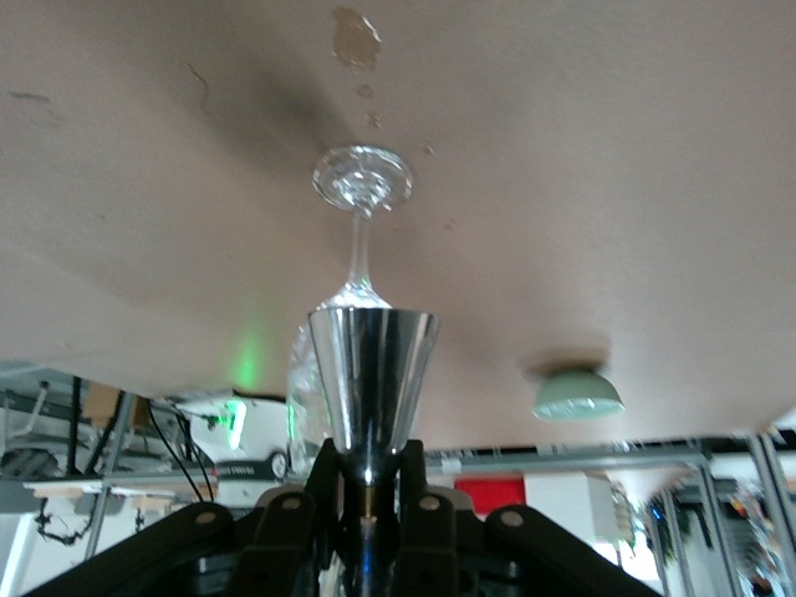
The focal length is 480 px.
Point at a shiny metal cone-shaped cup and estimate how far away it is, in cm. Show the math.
Position in the image: (371, 351)
Endpoints: (368, 484), (374, 309)
Span in the image = sqrt((374 - 368)**2 + (484 - 309)**2) = 175 px
True span ~ 4.9 cm
Depth = focal length * true span / span in the image = 480 * 4.9 / 175 = 13.4 cm
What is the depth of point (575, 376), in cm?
72.7
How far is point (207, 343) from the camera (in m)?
0.639
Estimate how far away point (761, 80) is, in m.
0.264
